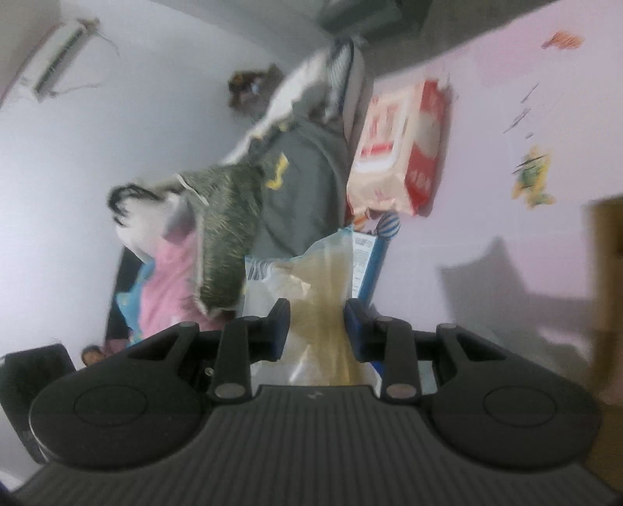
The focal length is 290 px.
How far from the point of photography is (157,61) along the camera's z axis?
2.03m

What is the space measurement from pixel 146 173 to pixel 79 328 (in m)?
1.47

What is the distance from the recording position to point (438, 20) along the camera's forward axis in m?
1.10

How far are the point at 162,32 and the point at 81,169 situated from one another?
4.618ft

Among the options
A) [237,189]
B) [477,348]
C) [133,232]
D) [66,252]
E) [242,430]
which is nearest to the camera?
[242,430]

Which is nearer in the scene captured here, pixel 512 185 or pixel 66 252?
pixel 512 185

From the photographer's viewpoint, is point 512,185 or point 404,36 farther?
point 404,36

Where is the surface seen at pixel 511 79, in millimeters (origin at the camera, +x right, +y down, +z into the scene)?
(241, -201, 258)

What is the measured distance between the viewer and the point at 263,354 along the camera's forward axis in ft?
0.31

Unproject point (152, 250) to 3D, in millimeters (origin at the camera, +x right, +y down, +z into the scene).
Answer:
(-823, 47, 1299)

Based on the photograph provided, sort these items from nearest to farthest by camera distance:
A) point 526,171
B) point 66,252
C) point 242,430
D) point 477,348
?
point 242,430 → point 477,348 → point 526,171 → point 66,252

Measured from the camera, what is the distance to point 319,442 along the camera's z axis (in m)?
0.04

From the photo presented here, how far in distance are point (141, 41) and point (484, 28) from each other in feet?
8.94

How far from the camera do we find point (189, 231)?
2.750 ft

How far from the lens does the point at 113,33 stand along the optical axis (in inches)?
65.30

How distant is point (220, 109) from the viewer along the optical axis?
2.45 meters

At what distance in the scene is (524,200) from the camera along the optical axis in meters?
0.23

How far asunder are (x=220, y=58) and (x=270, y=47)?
1.608 ft

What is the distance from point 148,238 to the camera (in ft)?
4.20

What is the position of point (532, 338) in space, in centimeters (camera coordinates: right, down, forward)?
(18.3, 8.3, 18.5)

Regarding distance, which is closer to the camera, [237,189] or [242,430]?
[242,430]

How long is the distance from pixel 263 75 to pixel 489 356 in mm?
2784

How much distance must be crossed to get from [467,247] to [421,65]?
33.3cm
